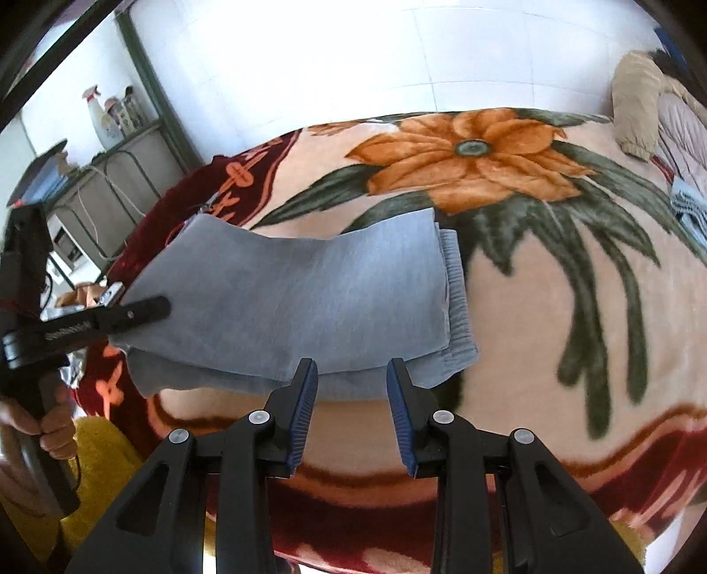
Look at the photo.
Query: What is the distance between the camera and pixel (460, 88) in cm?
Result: The picture puts pixel (460, 88) at a depth of 57.1 cm.
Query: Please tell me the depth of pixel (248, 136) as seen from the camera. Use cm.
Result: Pixel (248, 136) sits 77.5 cm from the camera.
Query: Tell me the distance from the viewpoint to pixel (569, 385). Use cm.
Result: Pixel (569, 385) appears at a camera distance of 15.5 cm.
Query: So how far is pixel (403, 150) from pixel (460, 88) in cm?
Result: The vector from pixel (403, 150) to pixel (460, 88) has a length of 37.4 cm.
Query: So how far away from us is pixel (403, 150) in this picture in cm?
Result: The scene depth at pixel (403, 150) is 49.3 cm.
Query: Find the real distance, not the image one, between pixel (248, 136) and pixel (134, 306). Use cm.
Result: The Euclidean distance from pixel (248, 136) to pixel (134, 306) measures 86.2 cm.
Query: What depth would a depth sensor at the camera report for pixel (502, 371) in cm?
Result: The distance between the camera and pixel (502, 371) comes out to 18.2 cm.
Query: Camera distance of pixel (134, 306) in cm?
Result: The camera is separated from pixel (134, 306) by 15.4 cm.
